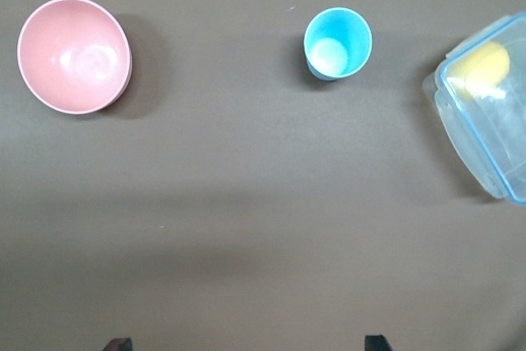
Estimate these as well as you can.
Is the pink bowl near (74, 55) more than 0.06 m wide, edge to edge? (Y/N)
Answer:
Y.
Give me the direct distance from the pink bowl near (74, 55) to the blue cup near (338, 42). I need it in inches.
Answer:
The distance is about 13.4 in.
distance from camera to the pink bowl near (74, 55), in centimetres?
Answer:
Around 50.0 cm.
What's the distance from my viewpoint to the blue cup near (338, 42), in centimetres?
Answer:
That's 50.9 cm.
